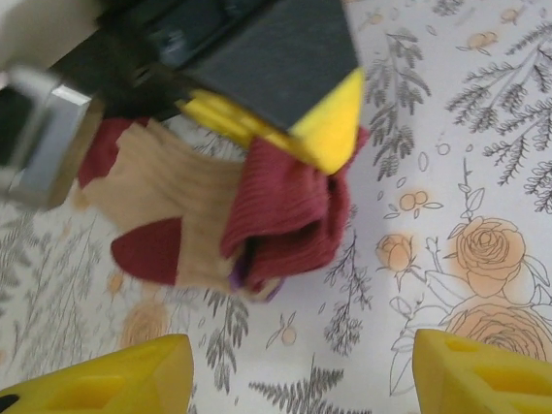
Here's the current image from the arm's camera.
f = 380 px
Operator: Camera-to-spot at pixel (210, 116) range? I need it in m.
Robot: 0.148 m
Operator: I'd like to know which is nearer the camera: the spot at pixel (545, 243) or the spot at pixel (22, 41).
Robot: The spot at pixel (22, 41)
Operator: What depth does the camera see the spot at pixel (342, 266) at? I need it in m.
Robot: 0.185 m
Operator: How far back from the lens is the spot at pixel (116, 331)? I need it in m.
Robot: 0.250 m
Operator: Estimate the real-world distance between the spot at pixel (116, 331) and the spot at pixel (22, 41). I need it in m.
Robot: 0.194 m
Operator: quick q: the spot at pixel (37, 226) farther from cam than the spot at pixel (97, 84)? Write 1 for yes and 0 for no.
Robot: 1
